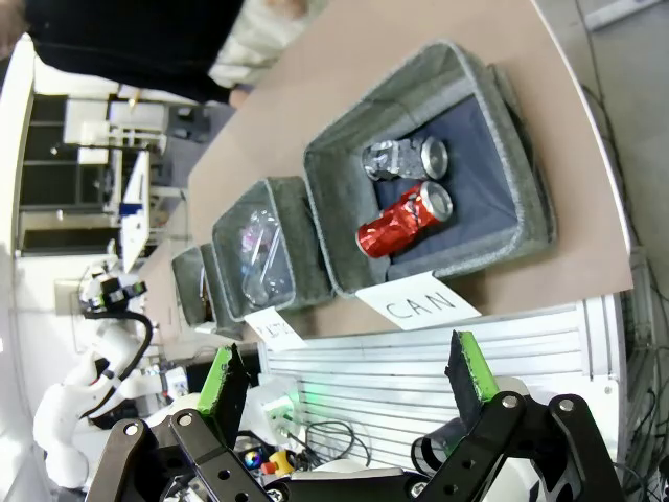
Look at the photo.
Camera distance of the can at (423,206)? ~42.1 cm
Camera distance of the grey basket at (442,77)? ~39.2 cm
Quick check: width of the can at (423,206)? ~4.8 cm
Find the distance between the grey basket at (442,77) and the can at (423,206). ~15.2 cm
